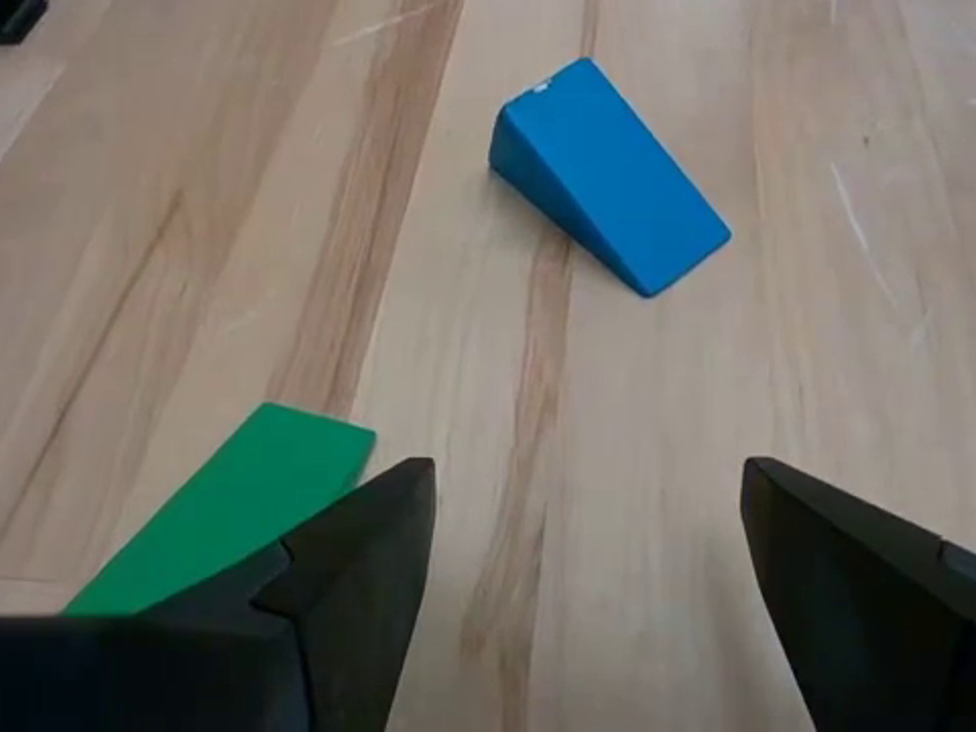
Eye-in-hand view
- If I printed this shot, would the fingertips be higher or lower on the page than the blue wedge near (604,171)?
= lower
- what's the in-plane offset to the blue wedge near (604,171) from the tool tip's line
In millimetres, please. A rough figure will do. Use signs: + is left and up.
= (-8, +44)
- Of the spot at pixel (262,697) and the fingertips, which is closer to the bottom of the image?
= the spot at pixel (262,697)
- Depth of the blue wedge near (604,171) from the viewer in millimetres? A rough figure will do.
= 157
